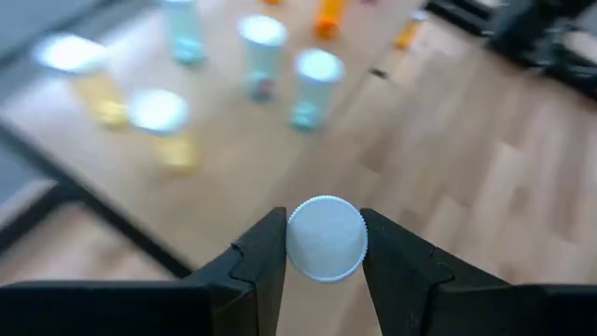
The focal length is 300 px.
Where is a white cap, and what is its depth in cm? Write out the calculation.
Pixel: (326, 230)
Opposite edges: (326, 196), (326, 282)
Span in the image = 282 − 196 = 86 px
Real span ≈ 2.6 cm
Depth = focal length × real span / span in the image = 300 × 2.6 / 86 = 9.1 cm
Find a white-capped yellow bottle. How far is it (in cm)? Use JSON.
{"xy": [67, 52], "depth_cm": 16.8}
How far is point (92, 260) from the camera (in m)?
0.312
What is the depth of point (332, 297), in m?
0.333
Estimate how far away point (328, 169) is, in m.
0.398
